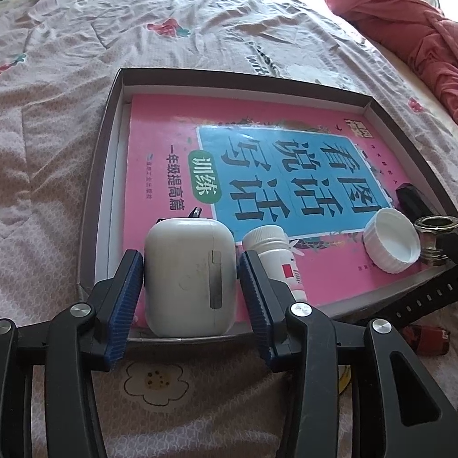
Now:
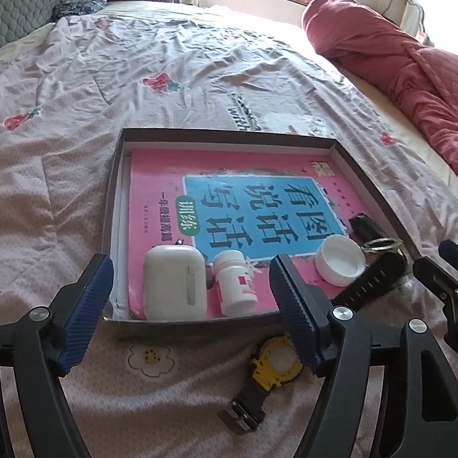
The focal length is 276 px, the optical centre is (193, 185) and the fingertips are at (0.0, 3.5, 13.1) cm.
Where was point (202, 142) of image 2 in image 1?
[220, 87]
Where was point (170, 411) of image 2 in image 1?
[184, 455]
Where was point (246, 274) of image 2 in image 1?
[291, 260]
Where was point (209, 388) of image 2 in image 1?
[237, 420]
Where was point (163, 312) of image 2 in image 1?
[175, 320]
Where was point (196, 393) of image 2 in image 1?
[219, 430]
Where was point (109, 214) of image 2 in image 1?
[98, 173]
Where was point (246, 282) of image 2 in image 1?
[293, 273]
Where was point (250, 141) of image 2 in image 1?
[276, 89]
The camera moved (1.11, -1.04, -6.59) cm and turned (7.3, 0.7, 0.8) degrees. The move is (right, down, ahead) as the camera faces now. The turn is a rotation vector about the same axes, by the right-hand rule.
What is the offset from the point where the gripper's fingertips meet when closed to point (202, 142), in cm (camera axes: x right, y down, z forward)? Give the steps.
Match in image 1: (220, 87)
Lens distortion: too large to triangulate
Depth ≈ 34.0 cm
Right of the camera = (x - centre x) * depth / focal length = (202 - 193) * 34.0 / 276 = 1.1 cm
Down from the camera = (y - centre y) * depth / focal length = (142 - 185) * 34.0 / 276 = -5.3 cm
From the fingertips = (right, down, depth) - fingertips = (1.1, -5.3, 34.0) - (0.0, 3.5, 13.1) = (1.1, -8.8, 20.9) cm
Would the fingertips close on that exact spot? no
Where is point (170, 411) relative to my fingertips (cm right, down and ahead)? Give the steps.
Match in image 1: (184, 455)
Lens distortion: too large to triangulate
Depth ≈ 13.0 cm
Right of the camera ≈ -1.5 cm
Down from the camera ≈ 14.2 cm
From the fingertips = (right, down, depth) - fingertips = (-1.5, 14.2, 13.0) - (0.0, 3.5, 13.1) = (-1.5, 10.7, -0.1) cm
Would the fingertips close on that exact spot? no
